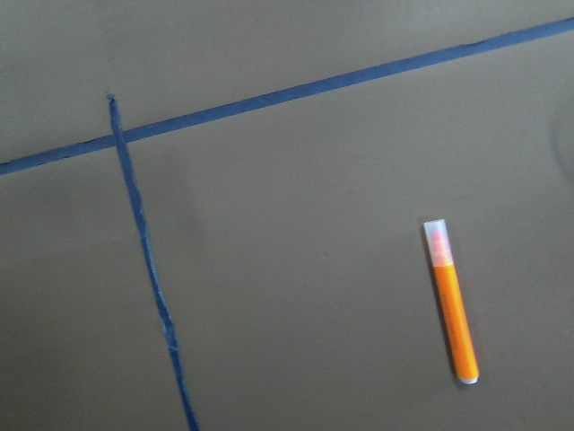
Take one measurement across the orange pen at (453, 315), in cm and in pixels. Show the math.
Physical size ≈ 13.2 cm
Edges: (433, 221), (469, 383)
Size in the image = √((469 - 433)² + (383 - 221)²) = 166 px
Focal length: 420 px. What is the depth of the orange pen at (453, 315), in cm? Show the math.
Depth = focal length · physical size / size in the image = 420 · 13.2 / 166 = 33.4 cm
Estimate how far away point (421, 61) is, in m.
0.336
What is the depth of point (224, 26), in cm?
34.2
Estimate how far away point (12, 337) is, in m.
0.354
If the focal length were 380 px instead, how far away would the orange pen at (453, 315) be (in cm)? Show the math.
Depth = focal length · physical size / size in the image = 380 · 13.2 / 166 = 30.2 cm
